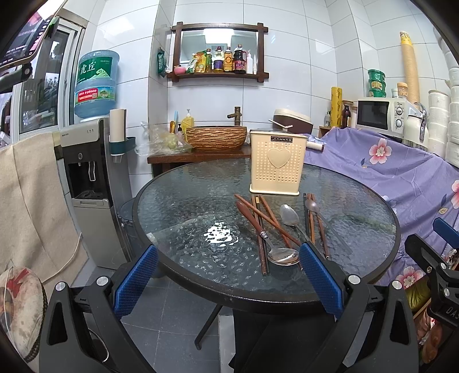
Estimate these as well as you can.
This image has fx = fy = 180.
the cream slotted utensil holder est. width - 13.1cm
the cream slotted utensil holder at <278, 153> to the woven basin at <215, 137> straight line - 59.3cm
the metal spoon at <279, 255> depth from viewpoint - 22.1cm
